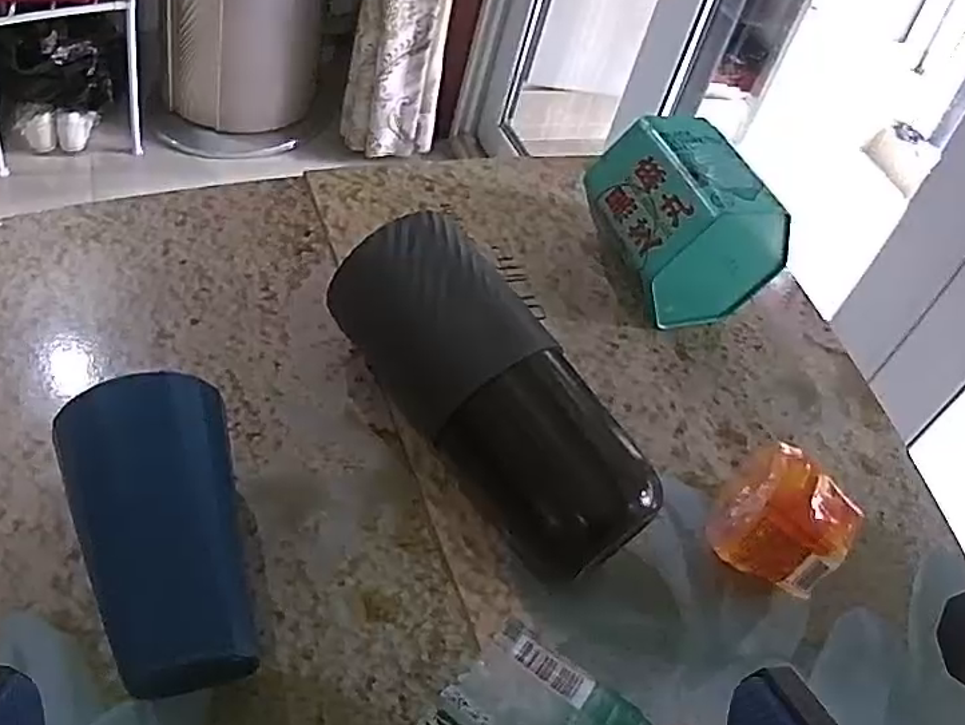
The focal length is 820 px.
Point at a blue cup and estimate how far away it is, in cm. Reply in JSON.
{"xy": [145, 446], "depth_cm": 30.3}
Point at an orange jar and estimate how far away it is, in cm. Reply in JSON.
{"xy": [783, 523], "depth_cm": 34.3}
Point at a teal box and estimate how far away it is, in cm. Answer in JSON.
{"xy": [679, 203], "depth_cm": 41.9}
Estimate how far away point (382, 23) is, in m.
1.452
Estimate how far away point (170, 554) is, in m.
0.292
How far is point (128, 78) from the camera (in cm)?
155.1
